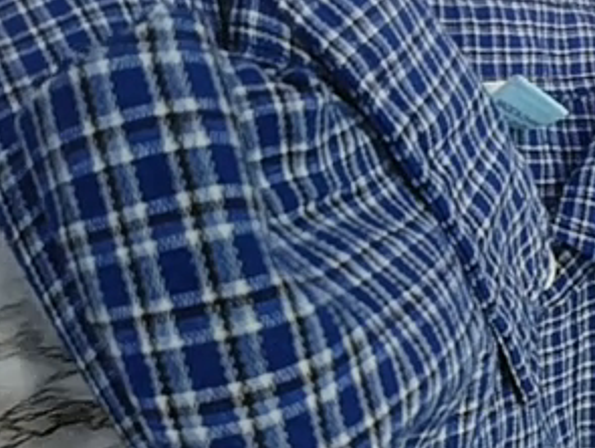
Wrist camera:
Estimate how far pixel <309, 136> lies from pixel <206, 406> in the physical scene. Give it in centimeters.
approx 5.1 cm
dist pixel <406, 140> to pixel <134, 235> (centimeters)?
About 6.5 cm.
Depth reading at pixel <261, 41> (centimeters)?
10.6 cm, roughly.
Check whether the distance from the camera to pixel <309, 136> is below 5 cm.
nope
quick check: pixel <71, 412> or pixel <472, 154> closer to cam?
Pixel <472, 154>, by the look of it.
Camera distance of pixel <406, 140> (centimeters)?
It's about 11.5 cm away.
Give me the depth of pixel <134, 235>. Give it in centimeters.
Around 6.2 cm.
